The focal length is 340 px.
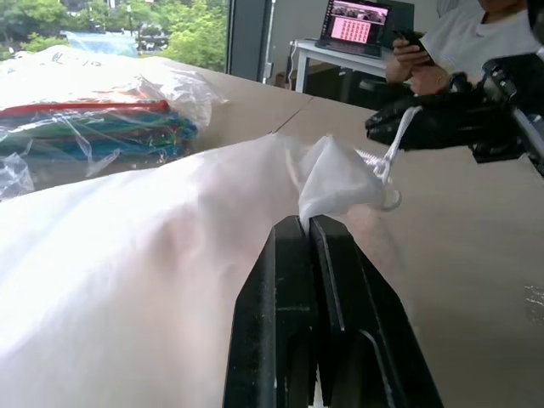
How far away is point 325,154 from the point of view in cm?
12.1

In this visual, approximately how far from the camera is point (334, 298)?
62 mm

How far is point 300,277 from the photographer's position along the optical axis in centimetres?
6.6

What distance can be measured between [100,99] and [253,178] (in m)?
0.287

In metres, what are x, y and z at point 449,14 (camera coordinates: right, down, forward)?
(0.516, -0.560, 0.978)

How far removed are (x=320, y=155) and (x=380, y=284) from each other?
67mm

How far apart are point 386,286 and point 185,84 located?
47.7 cm

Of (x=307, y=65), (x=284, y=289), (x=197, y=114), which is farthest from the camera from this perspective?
(x=307, y=65)

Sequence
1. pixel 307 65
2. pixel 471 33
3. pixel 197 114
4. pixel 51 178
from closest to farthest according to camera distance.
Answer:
pixel 51 178 → pixel 197 114 → pixel 471 33 → pixel 307 65

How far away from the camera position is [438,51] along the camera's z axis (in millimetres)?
979

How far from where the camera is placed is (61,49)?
0.522 meters

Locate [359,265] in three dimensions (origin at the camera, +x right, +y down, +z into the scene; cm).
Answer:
(1.8, 1.2, 6.9)

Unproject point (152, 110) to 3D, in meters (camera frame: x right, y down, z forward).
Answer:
(-0.128, -0.103, 0.363)

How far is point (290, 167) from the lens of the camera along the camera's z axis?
0.439ft

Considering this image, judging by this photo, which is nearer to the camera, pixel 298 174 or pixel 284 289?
pixel 284 289

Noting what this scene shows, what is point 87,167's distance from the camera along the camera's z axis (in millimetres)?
308

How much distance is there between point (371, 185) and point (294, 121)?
0.421m

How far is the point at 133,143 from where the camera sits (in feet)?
1.111

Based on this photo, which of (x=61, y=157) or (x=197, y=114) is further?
(x=197, y=114)

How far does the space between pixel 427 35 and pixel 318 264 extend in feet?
3.832

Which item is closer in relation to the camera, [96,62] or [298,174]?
[298,174]

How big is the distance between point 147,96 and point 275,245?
35.7cm

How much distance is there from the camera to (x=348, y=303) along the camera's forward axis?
0.200ft
